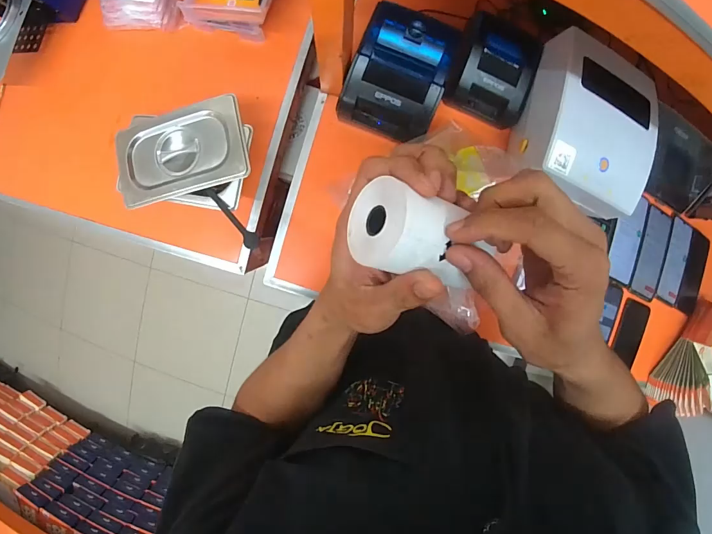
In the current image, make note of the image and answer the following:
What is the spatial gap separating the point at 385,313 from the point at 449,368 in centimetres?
14.1

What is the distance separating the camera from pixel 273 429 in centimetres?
33.2

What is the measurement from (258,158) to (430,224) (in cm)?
41.5

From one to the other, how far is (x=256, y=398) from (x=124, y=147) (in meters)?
0.365

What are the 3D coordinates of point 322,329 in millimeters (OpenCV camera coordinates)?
(-25, 48, 301)

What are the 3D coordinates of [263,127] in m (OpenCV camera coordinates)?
(-0.132, -0.205, 0.543)

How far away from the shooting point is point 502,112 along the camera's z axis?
1.699 ft

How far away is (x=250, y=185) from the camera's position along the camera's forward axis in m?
0.545

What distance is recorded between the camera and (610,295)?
59.2cm

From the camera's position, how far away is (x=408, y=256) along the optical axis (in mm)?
201

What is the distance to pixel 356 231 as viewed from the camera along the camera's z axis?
0.222m

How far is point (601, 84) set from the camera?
0.393 meters

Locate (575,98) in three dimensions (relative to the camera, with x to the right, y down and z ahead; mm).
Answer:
(273, -199, 393)

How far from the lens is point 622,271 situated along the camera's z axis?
0.589 meters

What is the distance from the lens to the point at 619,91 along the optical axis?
1.306 ft

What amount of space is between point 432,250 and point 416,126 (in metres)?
0.369
